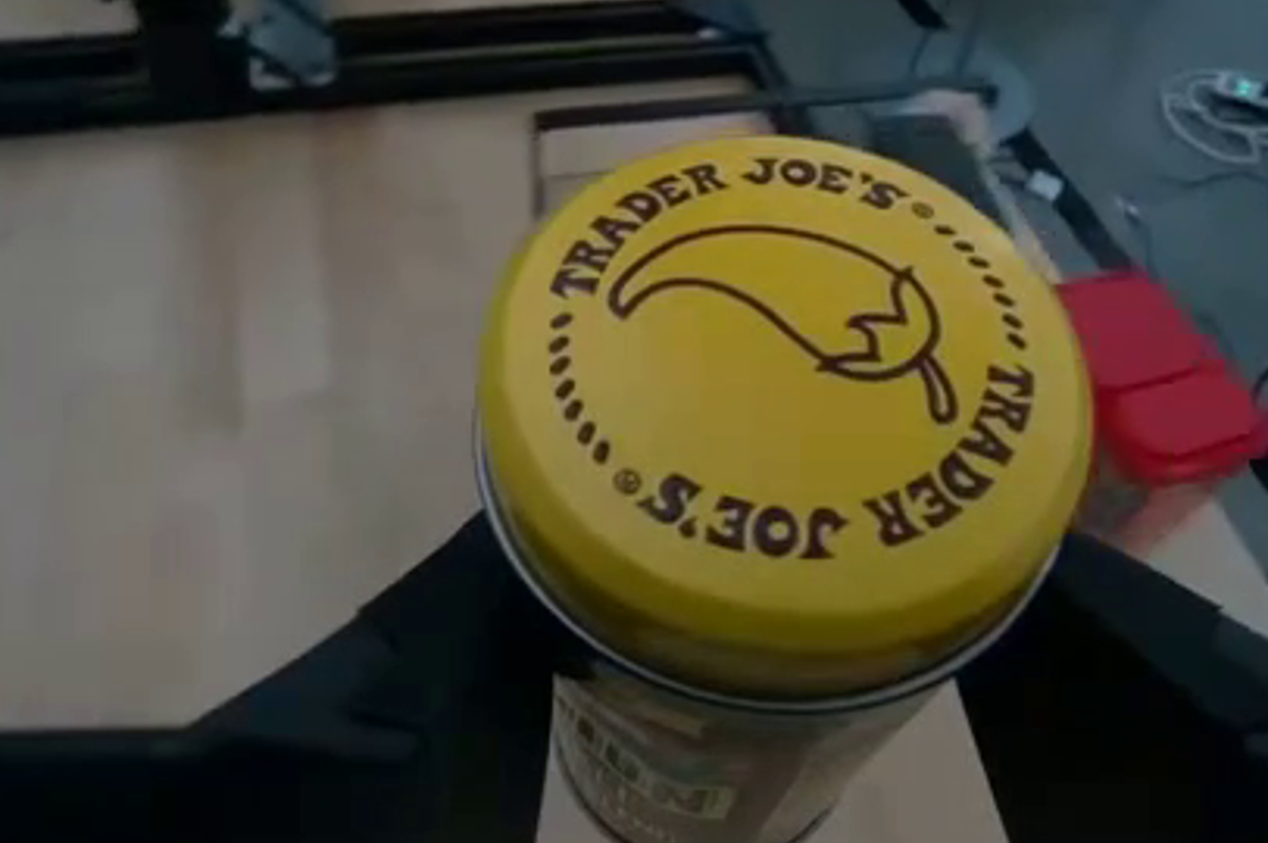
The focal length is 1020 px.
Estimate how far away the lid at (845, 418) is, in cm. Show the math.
Physical span ~ 4.5 cm
Edge pixels: (482, 418), (1088, 418)
Span in the image = 1088 - 482 = 606 px
Distance = focal length * physical span / span in the image = 1020 * 4.5 / 606 = 7.6 cm
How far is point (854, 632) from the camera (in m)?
0.07
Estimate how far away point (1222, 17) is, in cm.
238.9
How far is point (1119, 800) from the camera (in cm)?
7.0
